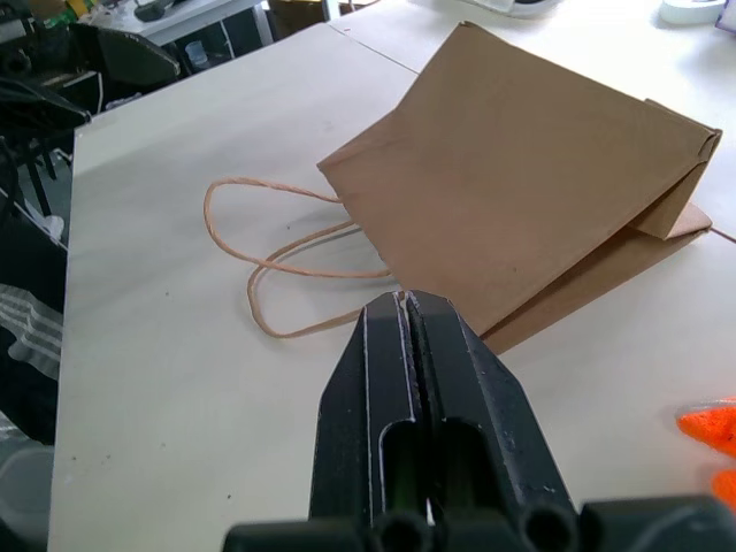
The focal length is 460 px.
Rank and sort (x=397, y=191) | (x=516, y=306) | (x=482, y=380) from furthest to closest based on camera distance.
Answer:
(x=397, y=191) → (x=516, y=306) → (x=482, y=380)

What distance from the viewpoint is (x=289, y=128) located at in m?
0.452

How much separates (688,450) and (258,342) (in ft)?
0.697

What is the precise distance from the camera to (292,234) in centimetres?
32.7

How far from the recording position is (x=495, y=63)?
270mm

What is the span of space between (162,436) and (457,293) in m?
0.172

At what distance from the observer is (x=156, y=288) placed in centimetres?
32.7

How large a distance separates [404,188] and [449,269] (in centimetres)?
7.5

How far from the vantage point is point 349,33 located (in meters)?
0.610

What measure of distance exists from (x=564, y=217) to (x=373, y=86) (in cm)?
32.6

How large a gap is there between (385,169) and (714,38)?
1.077ft

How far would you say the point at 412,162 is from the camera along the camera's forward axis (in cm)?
29.2

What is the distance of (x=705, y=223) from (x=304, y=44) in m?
0.550

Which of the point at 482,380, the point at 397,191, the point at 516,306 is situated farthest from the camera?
the point at 397,191

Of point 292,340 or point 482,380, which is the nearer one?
point 482,380

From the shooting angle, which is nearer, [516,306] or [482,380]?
[482,380]

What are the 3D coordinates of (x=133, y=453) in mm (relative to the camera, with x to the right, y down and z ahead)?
(-121, 95, 238)

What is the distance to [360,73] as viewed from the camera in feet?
1.671

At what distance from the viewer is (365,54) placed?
545mm

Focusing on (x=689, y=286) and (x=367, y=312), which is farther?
(x=689, y=286)

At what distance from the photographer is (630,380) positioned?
20.2cm

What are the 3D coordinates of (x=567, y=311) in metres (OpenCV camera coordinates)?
(0.102, 0.018, 0.225)

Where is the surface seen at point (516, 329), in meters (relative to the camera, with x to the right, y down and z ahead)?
(0.075, 0.026, 0.221)
